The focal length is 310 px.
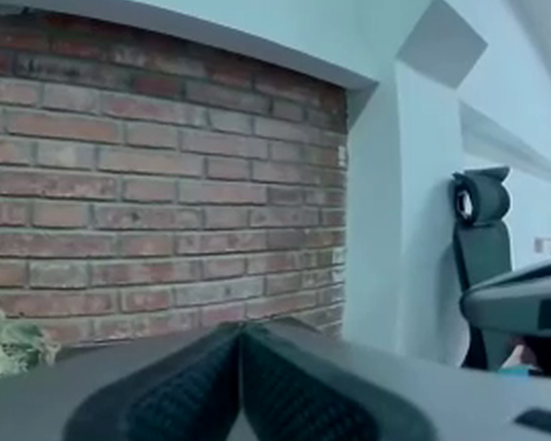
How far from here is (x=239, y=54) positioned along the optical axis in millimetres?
695

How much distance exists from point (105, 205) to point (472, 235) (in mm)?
921

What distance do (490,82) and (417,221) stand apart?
1164 millimetres

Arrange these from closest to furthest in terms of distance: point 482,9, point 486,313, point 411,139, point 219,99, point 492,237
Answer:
1. point 486,313
2. point 219,99
3. point 411,139
4. point 492,237
5. point 482,9

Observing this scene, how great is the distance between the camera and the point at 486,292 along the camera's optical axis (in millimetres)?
182

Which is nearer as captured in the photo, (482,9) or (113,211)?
(113,211)

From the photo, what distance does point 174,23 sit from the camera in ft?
1.648

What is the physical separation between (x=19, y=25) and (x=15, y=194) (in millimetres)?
340

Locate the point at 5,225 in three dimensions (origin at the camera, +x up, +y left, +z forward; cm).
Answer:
(-2.6, 48.5, 44.0)

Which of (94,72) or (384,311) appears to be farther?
(384,311)

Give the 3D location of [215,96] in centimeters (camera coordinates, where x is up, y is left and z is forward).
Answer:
(28.7, 13.8, 66.7)

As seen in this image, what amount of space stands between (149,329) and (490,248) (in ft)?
3.205

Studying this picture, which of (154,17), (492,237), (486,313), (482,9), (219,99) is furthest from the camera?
(482,9)

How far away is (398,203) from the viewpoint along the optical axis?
79.8 cm

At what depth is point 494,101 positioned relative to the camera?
1381mm

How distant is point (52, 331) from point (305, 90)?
84.8cm

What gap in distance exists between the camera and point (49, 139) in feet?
1.555

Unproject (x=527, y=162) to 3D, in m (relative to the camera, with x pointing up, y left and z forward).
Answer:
(0.428, -2.206, 2.292)

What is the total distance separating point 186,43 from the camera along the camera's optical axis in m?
0.612

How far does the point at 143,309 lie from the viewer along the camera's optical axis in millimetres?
605

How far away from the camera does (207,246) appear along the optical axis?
68.1 centimetres

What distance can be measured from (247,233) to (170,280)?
213mm

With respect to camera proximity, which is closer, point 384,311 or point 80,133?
point 80,133
